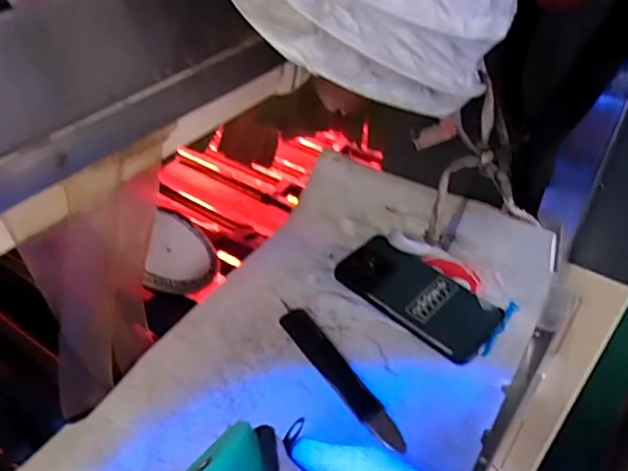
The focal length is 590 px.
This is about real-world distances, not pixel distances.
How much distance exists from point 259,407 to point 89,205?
22.5 cm

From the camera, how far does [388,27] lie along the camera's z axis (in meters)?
0.360

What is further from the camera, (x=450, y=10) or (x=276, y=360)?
(x=276, y=360)

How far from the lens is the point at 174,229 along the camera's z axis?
65.4cm

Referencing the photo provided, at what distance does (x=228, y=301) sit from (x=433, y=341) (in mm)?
205

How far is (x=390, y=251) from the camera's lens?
624 mm

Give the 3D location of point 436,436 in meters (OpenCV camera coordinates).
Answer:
(0.103, 0.170, 0.495)

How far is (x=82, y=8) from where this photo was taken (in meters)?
0.359

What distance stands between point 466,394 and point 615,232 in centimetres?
21.6

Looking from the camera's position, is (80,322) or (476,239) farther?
(476,239)

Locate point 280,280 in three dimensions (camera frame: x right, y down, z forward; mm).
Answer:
(-35, 46, 610)

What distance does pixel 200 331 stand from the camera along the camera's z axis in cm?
55.9

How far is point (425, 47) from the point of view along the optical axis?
1.236 ft

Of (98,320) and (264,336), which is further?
(264,336)

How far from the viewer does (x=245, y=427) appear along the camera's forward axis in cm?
36.4

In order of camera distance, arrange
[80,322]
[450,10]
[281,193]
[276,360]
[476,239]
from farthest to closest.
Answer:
1. [281,193]
2. [476,239]
3. [276,360]
4. [80,322]
5. [450,10]

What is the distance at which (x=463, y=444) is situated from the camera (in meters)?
0.492

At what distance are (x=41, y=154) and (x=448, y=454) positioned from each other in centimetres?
38.3

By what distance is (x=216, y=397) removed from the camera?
512mm

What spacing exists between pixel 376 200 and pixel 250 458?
38.1 centimetres

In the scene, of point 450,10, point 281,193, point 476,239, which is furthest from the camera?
point 281,193

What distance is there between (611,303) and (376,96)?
15.03 inches

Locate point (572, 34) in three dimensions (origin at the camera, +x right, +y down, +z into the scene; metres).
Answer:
(0.212, -0.165, 0.480)
